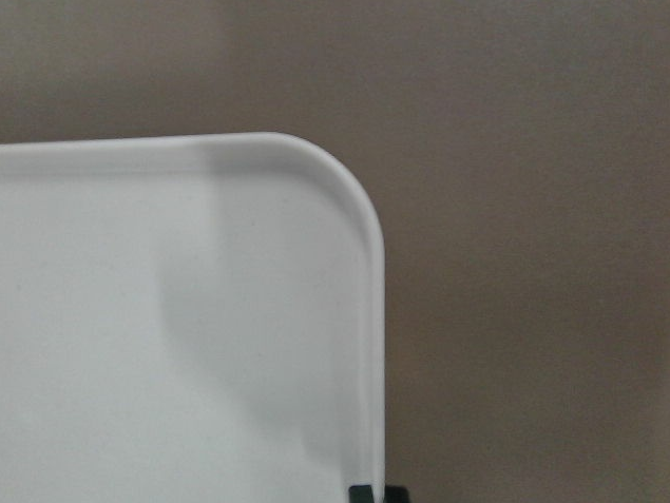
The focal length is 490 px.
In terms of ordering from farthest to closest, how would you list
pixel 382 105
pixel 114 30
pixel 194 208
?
1. pixel 114 30
2. pixel 382 105
3. pixel 194 208

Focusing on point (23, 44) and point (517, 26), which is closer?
point (517, 26)

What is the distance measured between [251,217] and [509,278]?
10.4cm

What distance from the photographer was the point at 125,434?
185 mm

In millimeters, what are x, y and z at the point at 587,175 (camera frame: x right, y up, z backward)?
(95, 29, -183)

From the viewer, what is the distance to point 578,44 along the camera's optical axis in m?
0.18

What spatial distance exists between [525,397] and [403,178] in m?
0.10

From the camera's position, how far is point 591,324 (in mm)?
189

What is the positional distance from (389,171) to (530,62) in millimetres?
66

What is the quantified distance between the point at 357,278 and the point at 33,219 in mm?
127

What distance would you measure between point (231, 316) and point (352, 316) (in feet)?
0.15

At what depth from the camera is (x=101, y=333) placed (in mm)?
185

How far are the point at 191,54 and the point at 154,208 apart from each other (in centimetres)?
8.5

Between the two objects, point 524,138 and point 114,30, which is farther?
point 114,30

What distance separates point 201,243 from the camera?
0.18 metres

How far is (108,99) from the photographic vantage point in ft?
0.78

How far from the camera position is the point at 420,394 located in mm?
211

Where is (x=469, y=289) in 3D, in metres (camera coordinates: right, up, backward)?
(0.055, -0.016, -0.200)

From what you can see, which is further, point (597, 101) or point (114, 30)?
point (114, 30)

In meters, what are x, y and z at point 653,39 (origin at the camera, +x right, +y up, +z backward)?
(0.113, 0.075, -0.171)

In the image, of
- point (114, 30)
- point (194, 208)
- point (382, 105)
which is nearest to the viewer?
point (194, 208)

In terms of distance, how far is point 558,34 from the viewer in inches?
7.06

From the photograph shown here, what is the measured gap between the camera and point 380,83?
20.0 centimetres
